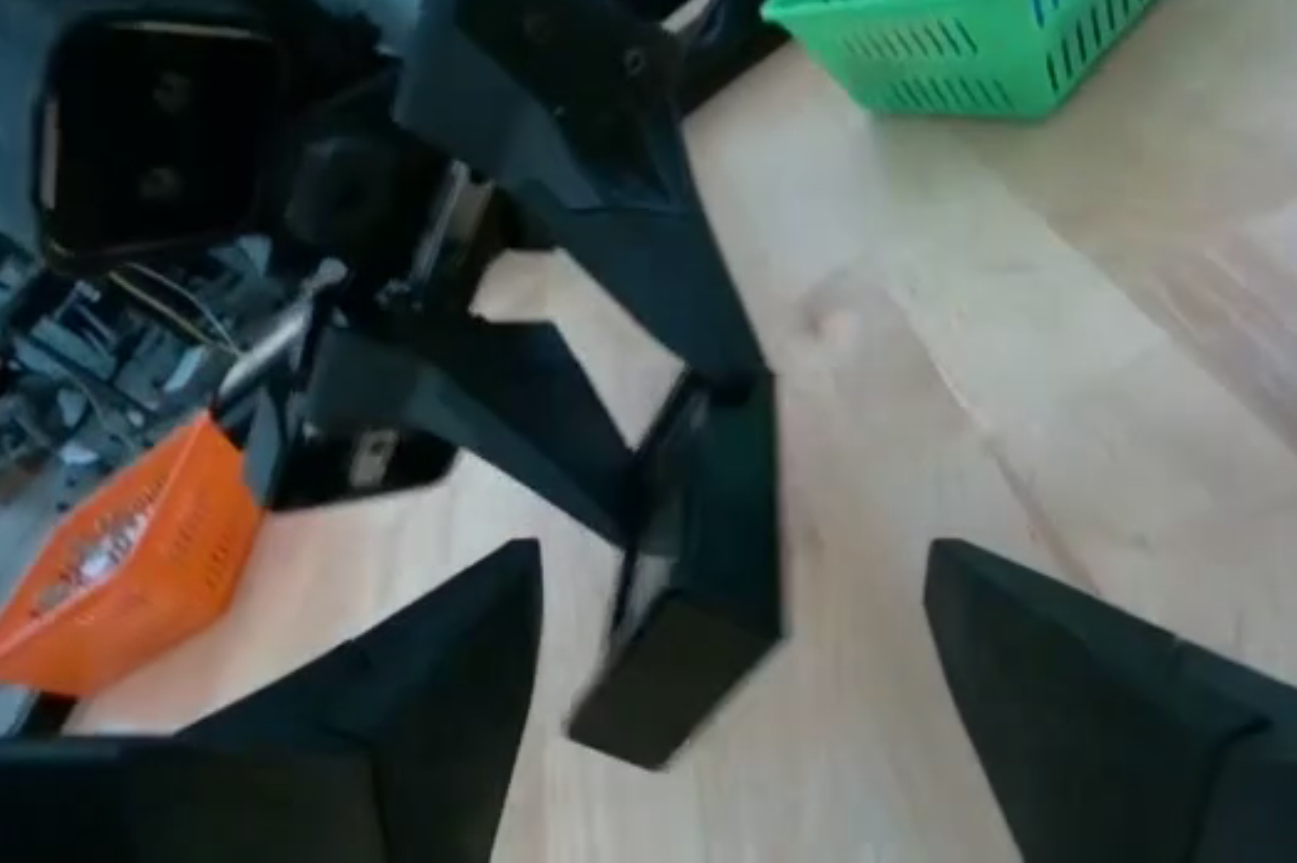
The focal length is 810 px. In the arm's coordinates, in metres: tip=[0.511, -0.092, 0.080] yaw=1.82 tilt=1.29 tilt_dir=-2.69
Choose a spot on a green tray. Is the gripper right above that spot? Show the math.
Green tray: at (960, 48)
Spot straight below the gripper: (730, 564)
Offset right in the picture ≈ 0.077 m
Offset up in the picture ≈ 0.191 m
Picture right, in the arm's axes = (cos(yaw), sin(yaw)) = (cos(1.82), sin(1.82)) = (-0.247, 0.969)
Picture up, in the arm's axes = (-sin(yaw), cos(yaw)) = (-0.969, -0.247)
Move = offset right × picture right + offset up × picture up = 0.077 × (-0.247, 0.969) + 0.191 × (-0.969, -0.247) = (-0.204, 0.027) m
New position = tip + move = (0.511, -0.092) + (-0.204, 0.027) = (0.307, -0.065) m
Length of the move = √((-0.204)² + 0.027²) = 0.206 m
Lined up (within 0.02 m)? 0.206 ≥ 0.02, so no
